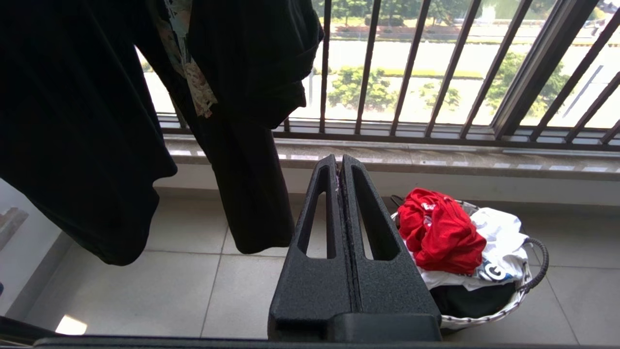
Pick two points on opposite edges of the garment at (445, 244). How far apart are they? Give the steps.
Physical size ≈ 22.4 cm
Endpoints: (409, 193), (465, 273)
Apparent size = √((465 − 409)² + (273 − 193)²) = 98 px
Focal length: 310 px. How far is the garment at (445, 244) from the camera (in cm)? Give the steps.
Distance from the camera = focal length × physical size / apparent size = 310 × 22.4 / 98 = 70.9 cm
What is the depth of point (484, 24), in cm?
100.1
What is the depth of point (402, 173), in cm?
121.3
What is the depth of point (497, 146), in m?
1.216
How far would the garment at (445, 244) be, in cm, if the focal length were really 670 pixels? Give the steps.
Distance from the camera = focal length × physical size / apparent size = 670 × 22.4 / 98 = 153.1 cm
